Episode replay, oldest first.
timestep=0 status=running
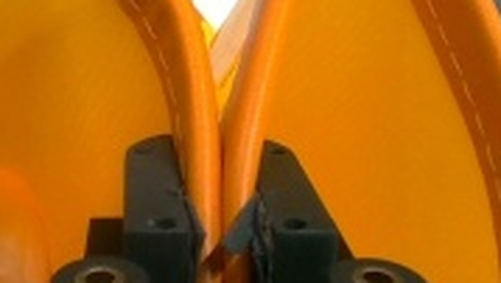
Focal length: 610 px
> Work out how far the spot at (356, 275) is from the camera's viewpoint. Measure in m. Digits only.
0.079
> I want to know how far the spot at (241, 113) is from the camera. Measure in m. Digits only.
0.108
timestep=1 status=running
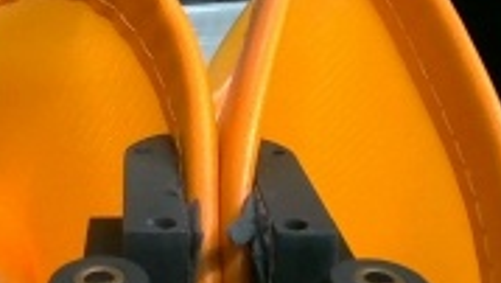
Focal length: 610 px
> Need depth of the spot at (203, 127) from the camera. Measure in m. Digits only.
0.109
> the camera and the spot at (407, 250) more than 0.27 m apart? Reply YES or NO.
NO
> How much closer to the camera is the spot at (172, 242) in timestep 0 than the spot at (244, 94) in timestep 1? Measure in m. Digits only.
0.030
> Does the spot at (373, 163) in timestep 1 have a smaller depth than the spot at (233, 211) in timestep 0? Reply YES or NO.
NO
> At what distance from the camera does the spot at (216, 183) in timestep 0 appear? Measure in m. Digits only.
0.101
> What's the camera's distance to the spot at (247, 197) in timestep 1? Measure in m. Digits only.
0.099
